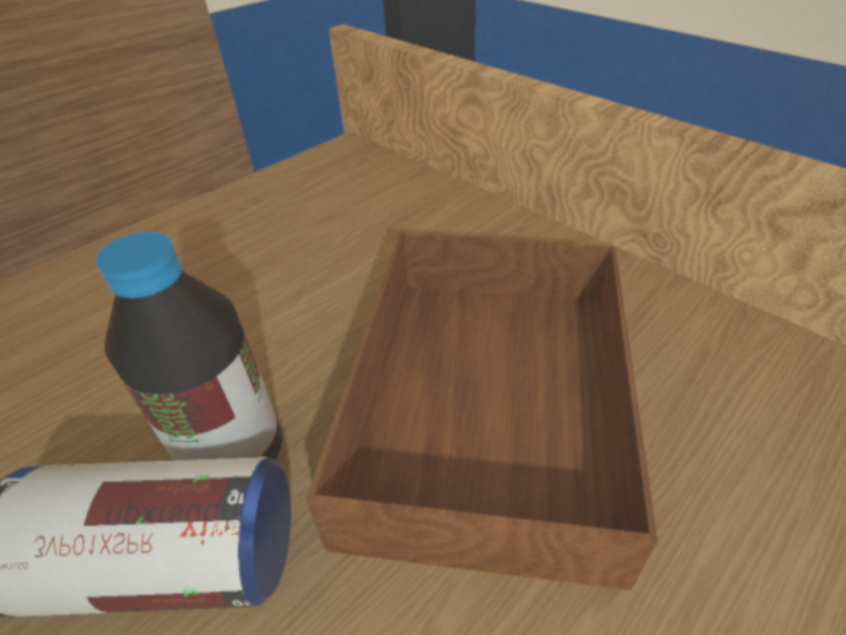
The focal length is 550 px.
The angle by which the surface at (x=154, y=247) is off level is 0 deg.
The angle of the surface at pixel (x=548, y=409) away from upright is 90 deg.
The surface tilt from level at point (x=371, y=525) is 90 deg.
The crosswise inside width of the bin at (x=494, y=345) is 0.150 meters.
